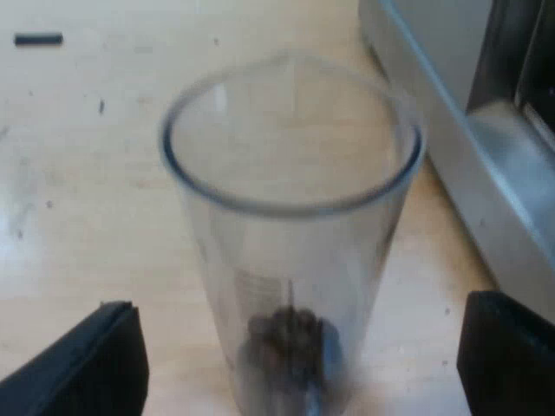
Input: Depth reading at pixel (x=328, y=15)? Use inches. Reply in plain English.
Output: Depth: 15.4 inches.
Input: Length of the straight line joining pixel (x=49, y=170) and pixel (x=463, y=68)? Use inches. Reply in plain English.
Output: The distance is about 7.9 inches.
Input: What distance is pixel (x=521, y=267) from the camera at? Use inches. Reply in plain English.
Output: The depth is 6.9 inches.
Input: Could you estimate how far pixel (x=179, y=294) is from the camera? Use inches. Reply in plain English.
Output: That's 8.4 inches.
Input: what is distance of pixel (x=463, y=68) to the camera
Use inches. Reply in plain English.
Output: I'd estimate 8.4 inches.
